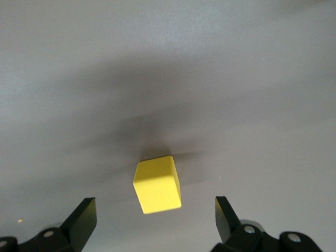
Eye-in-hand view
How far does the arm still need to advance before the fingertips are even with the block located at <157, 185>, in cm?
7.9 cm from the fingertips.
